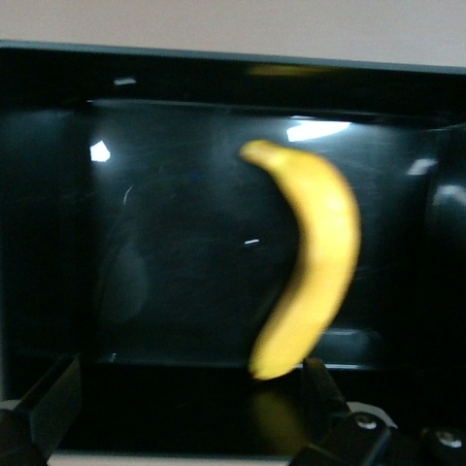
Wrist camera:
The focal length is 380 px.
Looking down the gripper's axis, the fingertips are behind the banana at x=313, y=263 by 11.1 cm.
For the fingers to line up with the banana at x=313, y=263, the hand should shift 8.1 cm to the right.
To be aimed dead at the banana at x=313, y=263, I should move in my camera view up.
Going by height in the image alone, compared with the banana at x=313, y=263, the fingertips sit lower.
